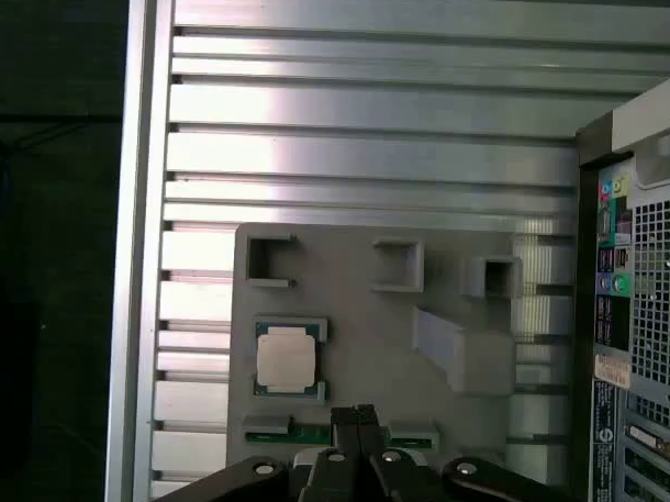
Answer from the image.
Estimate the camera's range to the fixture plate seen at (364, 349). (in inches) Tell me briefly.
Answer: 13.3 in.
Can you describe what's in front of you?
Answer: I'm looking down at a grey plate with raised holders, some of them holding computer parts, resting on a slatted metal surface. The back of a desktop computer with its coloured ports shows along the right edge, and the left side is dark. My black gripper is at the bottom of the view.
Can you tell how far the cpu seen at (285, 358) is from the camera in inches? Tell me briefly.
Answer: Maybe 12.7 in.
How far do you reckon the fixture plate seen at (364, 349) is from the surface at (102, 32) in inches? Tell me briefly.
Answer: Somewhere around 51.8 in.
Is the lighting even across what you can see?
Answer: No, the metal slats have bright reflections while the area on the left is very dark.
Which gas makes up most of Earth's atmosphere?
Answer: Nitrogen
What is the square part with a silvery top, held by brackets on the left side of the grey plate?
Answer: It's a computer processor chip with a metal lid.
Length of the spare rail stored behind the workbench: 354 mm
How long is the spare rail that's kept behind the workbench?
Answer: The spare rail is 354 mm long.
